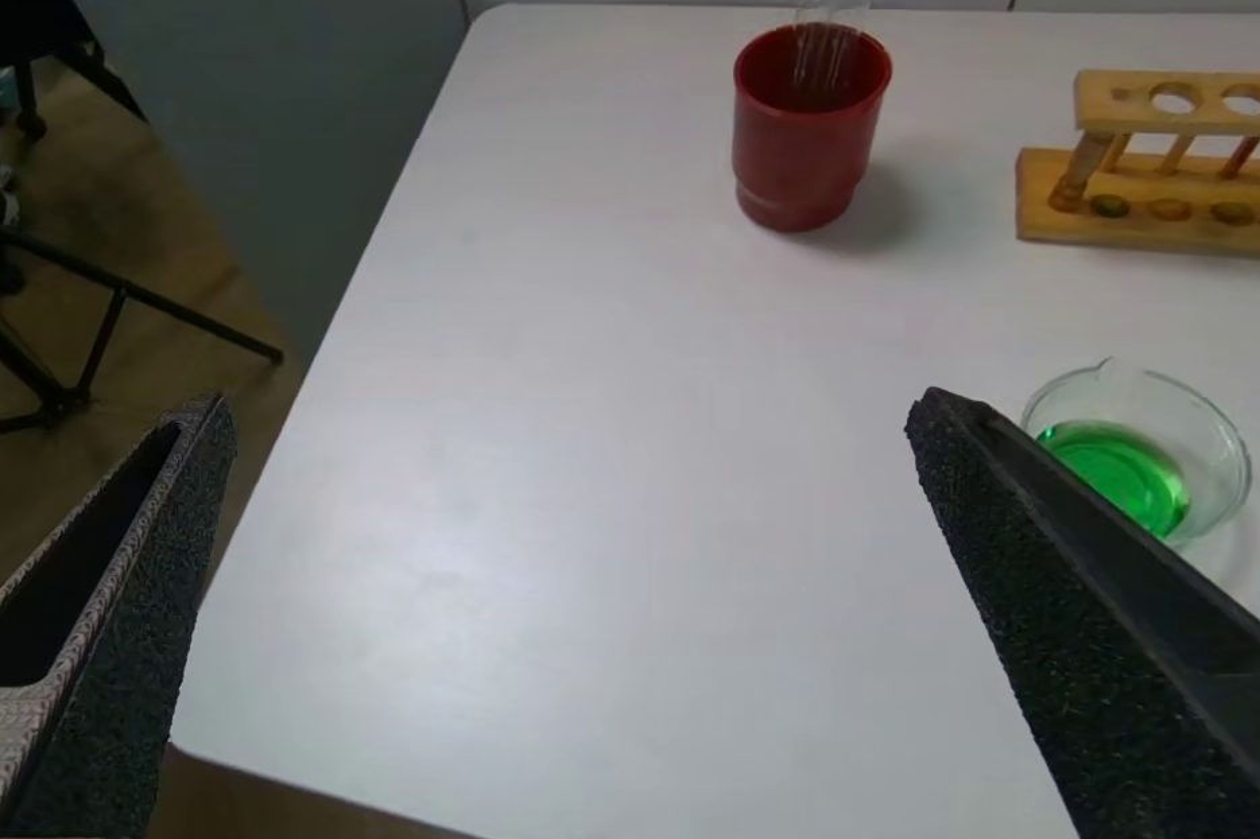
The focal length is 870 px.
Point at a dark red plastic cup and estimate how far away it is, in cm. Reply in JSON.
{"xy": [810, 124], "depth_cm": 45.0}
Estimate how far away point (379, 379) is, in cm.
52.2
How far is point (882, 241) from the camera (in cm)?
51.0
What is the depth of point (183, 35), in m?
0.841
